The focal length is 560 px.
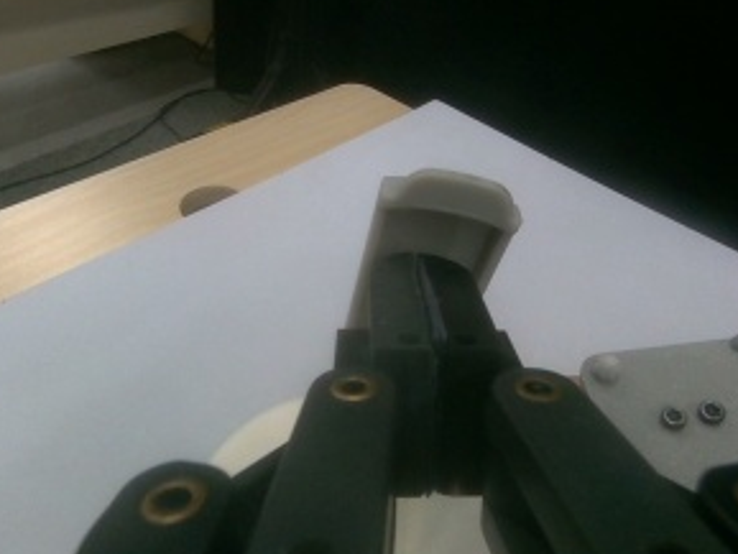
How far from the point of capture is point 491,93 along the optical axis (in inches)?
31.77

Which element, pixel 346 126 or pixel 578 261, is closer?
pixel 578 261

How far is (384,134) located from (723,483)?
445mm

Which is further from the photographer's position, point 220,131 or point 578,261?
point 220,131

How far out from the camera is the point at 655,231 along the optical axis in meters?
0.43

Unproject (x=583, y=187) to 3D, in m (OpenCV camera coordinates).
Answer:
(0.179, -0.075, 0.463)

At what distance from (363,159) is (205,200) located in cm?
12.9

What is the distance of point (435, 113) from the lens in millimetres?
520

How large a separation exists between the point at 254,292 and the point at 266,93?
4.307 feet

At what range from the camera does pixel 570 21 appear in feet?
2.21

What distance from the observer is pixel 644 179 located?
69.0 centimetres

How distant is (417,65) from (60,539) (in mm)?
865

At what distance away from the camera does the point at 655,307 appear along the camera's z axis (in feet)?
1.21

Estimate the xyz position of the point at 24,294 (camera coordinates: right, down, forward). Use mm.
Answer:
(-191, 10, 302)

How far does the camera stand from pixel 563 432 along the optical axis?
64 millimetres

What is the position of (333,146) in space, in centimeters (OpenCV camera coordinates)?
(-3.2, -11.7, 49.5)

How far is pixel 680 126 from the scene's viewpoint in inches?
25.02

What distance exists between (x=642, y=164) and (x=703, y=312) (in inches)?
14.65

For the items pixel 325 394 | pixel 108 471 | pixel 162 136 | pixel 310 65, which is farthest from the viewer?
pixel 162 136

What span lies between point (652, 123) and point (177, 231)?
56.8cm

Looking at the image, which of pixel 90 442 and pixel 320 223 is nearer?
pixel 90 442

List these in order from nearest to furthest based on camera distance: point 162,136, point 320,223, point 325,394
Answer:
1. point 325,394
2. point 320,223
3. point 162,136

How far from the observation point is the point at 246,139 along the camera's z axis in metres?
0.48
